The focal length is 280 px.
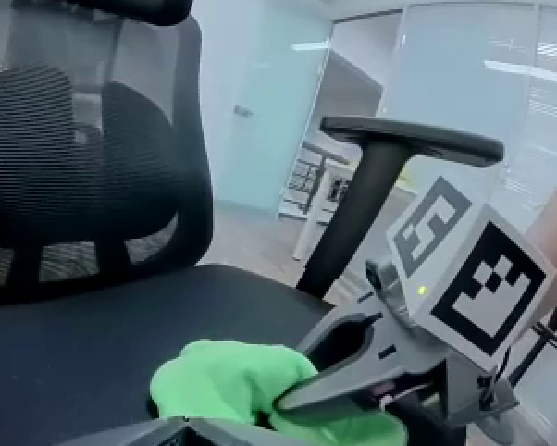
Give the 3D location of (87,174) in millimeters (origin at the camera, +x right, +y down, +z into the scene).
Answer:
(-237, -73, 309)

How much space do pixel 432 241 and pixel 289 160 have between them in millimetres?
3069

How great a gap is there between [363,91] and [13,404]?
3866mm

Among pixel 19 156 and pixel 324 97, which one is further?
pixel 324 97

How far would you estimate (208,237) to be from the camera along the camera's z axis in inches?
19.67

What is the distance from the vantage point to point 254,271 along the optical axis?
1.705 meters

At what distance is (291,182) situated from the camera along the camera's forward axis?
3530 millimetres

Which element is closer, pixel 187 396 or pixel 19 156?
pixel 187 396

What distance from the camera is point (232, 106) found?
2.598 metres

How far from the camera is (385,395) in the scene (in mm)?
148

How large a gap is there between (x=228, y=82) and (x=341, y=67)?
1.387 metres

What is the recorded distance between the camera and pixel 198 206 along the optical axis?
1.530ft

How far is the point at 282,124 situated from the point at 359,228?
8.935 ft

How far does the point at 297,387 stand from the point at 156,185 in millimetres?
348

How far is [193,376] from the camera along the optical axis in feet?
0.513

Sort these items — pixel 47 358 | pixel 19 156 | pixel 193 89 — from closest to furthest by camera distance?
pixel 47 358 < pixel 19 156 < pixel 193 89

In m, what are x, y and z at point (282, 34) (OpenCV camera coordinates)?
(0.129, -1.810, 2.628)

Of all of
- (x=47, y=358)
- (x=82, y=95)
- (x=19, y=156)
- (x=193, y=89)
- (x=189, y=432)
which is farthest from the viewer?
(x=193, y=89)

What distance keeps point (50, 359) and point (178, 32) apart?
581 millimetres

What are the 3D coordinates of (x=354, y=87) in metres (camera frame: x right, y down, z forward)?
(0.911, -1.543, 3.315)

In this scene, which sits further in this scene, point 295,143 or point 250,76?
point 295,143

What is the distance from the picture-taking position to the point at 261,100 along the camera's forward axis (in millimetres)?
2742

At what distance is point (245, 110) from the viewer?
2.682 metres
